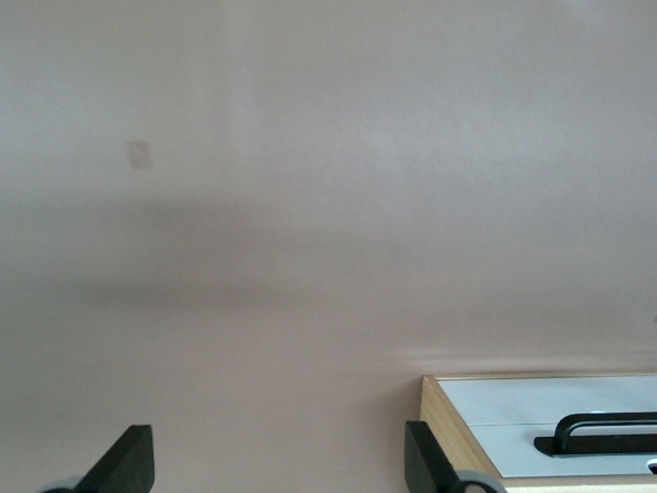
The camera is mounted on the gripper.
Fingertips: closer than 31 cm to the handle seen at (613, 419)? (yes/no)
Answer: no
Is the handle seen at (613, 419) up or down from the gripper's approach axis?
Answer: down
